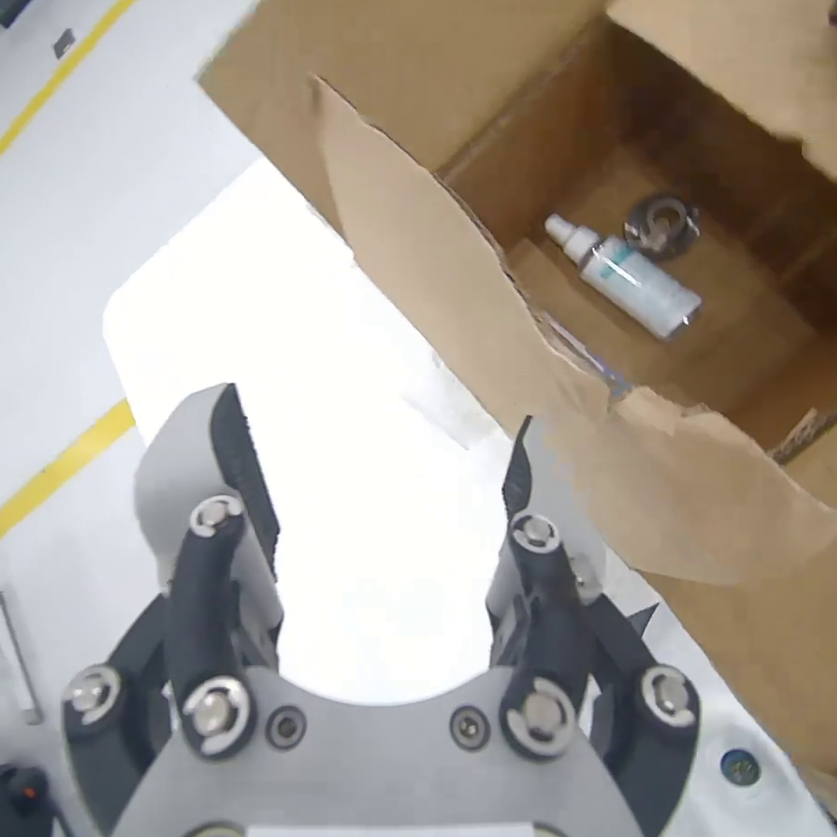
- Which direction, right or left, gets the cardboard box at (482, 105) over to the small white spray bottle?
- right
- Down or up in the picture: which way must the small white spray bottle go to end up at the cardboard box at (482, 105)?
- up
